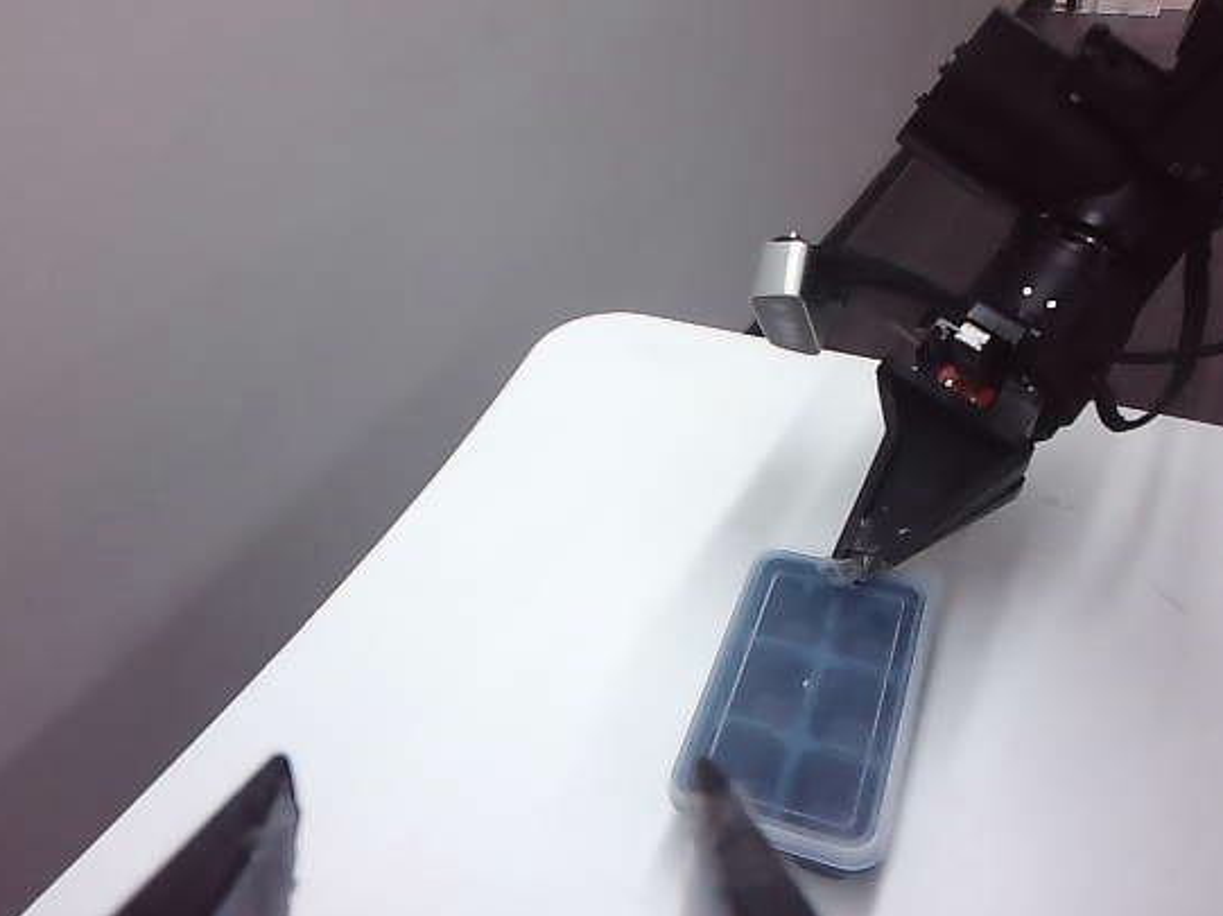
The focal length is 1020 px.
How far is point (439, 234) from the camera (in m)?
0.96
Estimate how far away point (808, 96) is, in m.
1.60
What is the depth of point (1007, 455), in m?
0.37
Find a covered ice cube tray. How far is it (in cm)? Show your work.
Position in the image: (805, 709)
Edges: (707, 689), (910, 732)
Size in pixels = √((910 - 707)² + (732 - 689)²) = 208 px
Physical size ≈ 7.0 cm
Depth = focal length · physical size / size in pixels = 1020 · 7.0 / 208 = 34.3 cm
